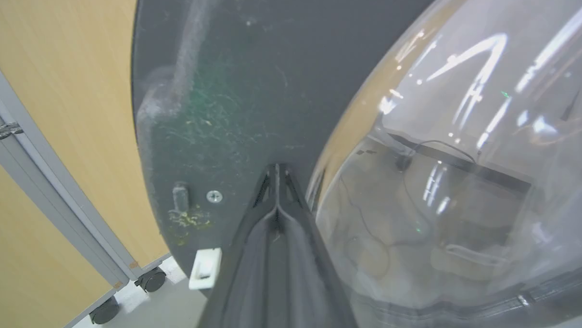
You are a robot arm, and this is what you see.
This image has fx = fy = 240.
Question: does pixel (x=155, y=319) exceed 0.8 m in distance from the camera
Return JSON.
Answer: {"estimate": false}

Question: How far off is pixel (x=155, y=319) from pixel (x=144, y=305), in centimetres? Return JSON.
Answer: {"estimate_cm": 5.8}

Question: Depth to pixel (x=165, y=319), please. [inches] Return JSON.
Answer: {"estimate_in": 22.2}

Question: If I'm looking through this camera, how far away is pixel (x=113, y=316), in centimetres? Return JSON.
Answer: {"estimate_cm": 57.3}

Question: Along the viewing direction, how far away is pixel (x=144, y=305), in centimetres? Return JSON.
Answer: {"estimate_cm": 59.5}

